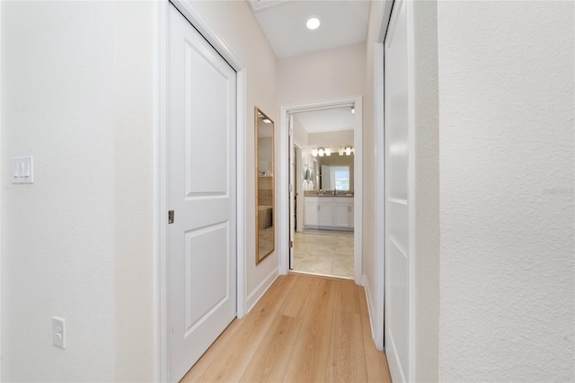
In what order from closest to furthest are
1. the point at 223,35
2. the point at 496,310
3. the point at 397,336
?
the point at 496,310, the point at 397,336, the point at 223,35

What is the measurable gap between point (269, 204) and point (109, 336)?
1.61 metres

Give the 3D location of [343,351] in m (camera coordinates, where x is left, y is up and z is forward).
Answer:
(-0.36, -1.02, 1.30)

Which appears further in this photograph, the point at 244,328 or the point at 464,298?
the point at 244,328

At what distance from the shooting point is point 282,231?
96.3 inches

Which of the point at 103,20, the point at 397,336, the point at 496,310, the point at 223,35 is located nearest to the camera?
the point at 496,310

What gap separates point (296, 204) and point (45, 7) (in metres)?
4.59

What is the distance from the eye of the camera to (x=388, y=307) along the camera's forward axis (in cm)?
117

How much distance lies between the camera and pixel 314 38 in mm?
2223

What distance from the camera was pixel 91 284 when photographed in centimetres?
79

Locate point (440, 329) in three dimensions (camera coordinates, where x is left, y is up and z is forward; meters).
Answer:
(-0.34, -0.30, 0.45)

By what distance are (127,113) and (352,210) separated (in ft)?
15.8

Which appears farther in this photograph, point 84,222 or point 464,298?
point 84,222

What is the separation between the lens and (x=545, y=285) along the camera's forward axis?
39 cm

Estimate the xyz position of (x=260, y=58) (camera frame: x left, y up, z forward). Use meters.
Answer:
(0.27, 1.33, 2.04)

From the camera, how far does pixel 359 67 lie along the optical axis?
7.44ft

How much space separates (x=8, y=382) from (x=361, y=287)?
242 centimetres

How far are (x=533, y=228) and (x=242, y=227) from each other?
60.1 inches

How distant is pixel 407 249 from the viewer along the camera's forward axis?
78 centimetres

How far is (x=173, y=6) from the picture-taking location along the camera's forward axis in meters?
1.05

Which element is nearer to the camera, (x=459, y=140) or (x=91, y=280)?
(x=459, y=140)

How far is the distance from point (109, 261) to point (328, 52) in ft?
8.99

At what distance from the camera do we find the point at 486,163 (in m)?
0.42
